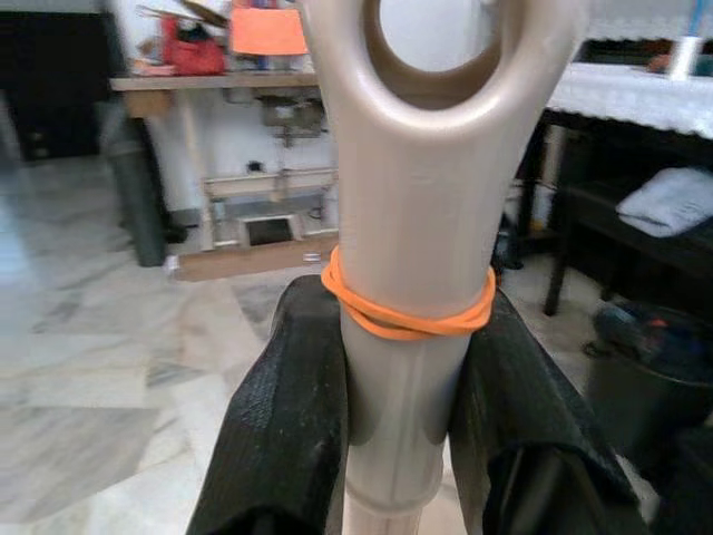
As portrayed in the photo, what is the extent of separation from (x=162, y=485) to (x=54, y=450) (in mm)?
280

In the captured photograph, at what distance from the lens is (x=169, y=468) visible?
3.187ft

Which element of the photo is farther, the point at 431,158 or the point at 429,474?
the point at 429,474

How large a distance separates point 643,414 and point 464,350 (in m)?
1.049

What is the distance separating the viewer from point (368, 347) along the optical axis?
68mm

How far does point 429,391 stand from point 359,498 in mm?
39

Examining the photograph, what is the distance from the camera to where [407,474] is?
3.48 inches

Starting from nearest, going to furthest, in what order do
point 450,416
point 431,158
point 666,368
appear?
point 431,158
point 450,416
point 666,368

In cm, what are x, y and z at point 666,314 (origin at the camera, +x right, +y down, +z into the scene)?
(67.9, 10.9, 99.0)

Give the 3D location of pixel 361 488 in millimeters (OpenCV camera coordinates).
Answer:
(1, 46, 93)

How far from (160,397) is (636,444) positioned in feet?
3.627

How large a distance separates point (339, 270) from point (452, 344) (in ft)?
0.066

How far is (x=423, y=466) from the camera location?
89 millimetres

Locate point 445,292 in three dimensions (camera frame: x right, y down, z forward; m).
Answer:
(0.011, 0.004, 0.060)

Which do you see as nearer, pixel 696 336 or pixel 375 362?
pixel 375 362

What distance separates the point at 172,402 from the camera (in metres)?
1.134

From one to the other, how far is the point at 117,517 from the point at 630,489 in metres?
1.065

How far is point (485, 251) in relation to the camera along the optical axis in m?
0.062

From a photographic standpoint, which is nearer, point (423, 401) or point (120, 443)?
point (423, 401)

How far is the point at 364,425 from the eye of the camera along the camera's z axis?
80 mm

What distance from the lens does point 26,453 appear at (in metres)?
1.002

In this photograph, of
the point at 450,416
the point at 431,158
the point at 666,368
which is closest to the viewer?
the point at 431,158

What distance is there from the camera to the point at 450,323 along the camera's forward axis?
0.062 m
